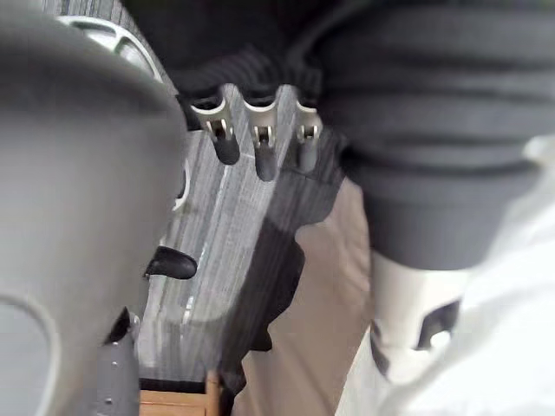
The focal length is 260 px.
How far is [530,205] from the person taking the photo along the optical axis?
176 millimetres

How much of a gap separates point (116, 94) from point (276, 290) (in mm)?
723

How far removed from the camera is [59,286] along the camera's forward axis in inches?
3.25

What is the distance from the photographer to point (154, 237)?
0.128 meters

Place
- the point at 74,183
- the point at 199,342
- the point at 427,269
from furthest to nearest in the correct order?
the point at 199,342
the point at 74,183
the point at 427,269

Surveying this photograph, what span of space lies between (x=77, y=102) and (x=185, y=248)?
62.4 centimetres

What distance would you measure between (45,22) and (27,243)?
87 mm

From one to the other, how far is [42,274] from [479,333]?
0.245m

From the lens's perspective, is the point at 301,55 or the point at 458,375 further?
the point at 458,375

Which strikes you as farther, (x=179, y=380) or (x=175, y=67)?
(x=179, y=380)

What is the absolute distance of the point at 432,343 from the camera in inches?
2.92

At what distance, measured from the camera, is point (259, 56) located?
6.6cm

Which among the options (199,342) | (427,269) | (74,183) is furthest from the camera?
(199,342)

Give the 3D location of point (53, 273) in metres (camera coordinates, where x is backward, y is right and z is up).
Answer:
(-0.080, -0.070, -0.017)

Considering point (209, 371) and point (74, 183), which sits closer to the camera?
point (74, 183)

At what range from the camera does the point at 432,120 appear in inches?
1.81

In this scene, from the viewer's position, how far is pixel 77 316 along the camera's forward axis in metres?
0.093

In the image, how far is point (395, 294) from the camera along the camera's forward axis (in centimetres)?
6.8

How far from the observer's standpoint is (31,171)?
0.239 ft

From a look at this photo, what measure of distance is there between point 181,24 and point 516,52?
66mm

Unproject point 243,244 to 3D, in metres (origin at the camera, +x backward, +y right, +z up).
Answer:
(-0.707, -0.112, -0.076)

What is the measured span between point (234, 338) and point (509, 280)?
0.756m

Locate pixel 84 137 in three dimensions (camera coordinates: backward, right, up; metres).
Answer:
(-0.084, -0.064, 0.026)
